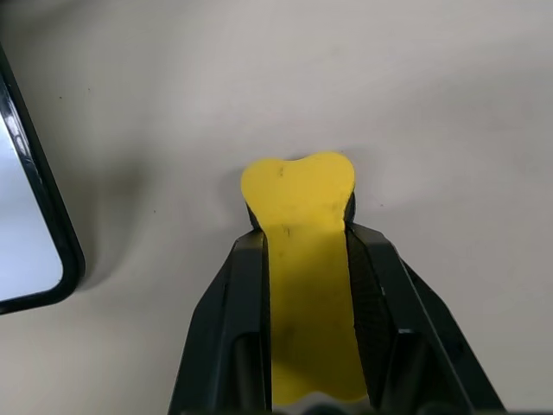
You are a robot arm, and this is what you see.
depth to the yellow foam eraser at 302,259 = 8.9 cm.
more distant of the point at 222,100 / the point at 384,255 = The point at 222,100.
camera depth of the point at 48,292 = 9.3 cm.
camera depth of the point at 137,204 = 10.9 cm.
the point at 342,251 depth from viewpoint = 9.0 cm.
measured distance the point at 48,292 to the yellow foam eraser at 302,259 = 7.0 cm.
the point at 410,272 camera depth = 7.4 cm.
